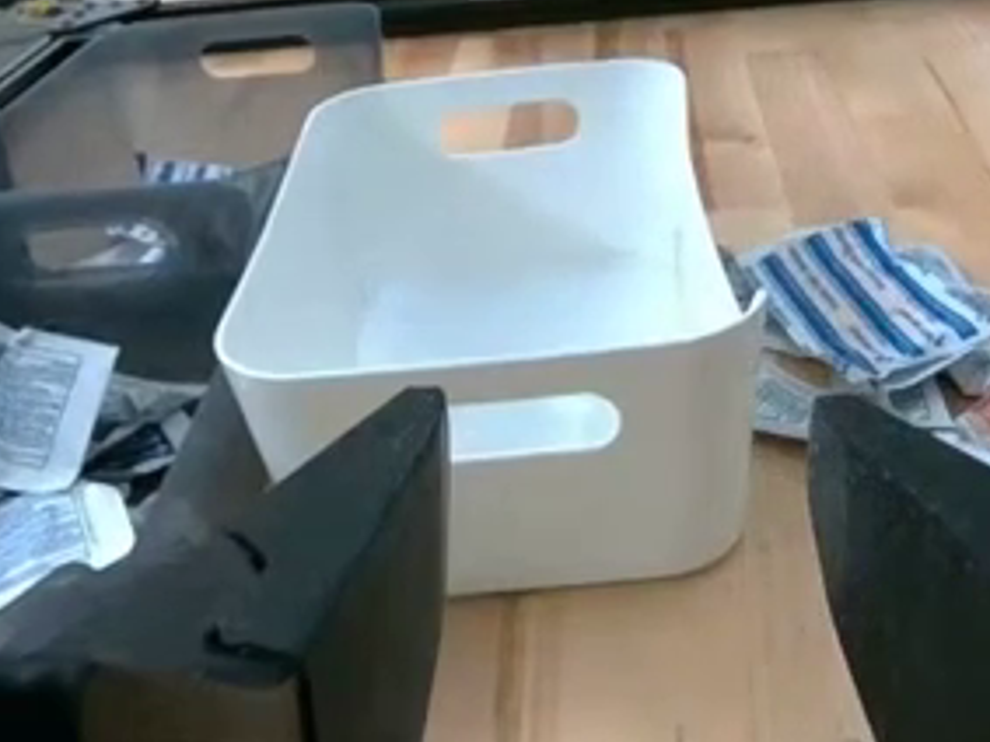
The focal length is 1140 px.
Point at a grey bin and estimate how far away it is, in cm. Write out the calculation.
Pixel: (131, 103)
Opposite edges: (136, 25), (159, 160)
Apparent span = √((159 − 136)² + (160 − 25)²) = 137 px
Real span ≈ 6.7 cm
Depth = focal length × real span ÷ apparent span = 1140 × 6.7 ÷ 137 = 55.8 cm
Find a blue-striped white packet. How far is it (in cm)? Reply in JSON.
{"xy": [869, 313], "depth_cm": 38.2}
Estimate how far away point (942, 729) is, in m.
0.079
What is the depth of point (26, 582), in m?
0.282
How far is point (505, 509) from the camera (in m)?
0.285
